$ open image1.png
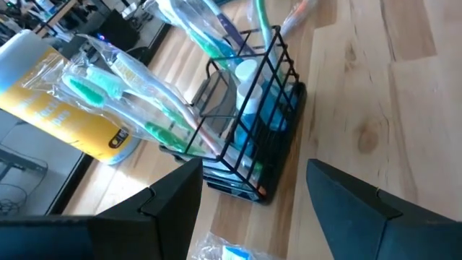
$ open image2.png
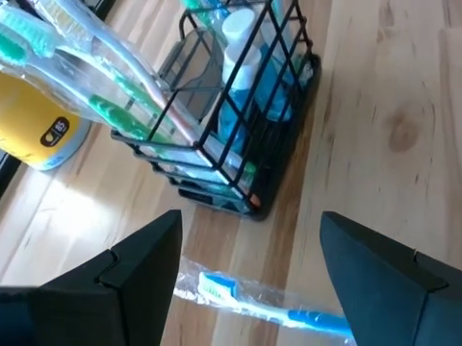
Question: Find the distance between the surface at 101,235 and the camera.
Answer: 29.6 cm

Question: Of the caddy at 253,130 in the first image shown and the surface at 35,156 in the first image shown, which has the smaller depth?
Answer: the caddy at 253,130 in the first image shown

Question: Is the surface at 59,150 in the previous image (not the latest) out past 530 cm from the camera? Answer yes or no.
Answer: no

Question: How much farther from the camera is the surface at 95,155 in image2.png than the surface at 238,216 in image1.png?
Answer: 12.0 cm

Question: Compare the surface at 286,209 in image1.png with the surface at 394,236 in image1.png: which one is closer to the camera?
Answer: the surface at 394,236 in image1.png

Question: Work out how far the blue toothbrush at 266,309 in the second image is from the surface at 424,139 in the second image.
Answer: 15.5 cm

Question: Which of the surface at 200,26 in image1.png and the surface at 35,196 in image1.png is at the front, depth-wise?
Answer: the surface at 200,26 in image1.png

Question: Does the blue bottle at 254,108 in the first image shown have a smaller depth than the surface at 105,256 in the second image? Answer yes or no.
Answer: no

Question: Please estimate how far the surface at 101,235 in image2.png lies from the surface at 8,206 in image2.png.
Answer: 19.0 cm

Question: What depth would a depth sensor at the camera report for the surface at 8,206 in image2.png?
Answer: 39.2 cm

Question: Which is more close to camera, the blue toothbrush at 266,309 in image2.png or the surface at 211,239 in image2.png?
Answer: the blue toothbrush at 266,309 in image2.png

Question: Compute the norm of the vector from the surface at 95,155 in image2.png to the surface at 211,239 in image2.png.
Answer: 20.5 cm

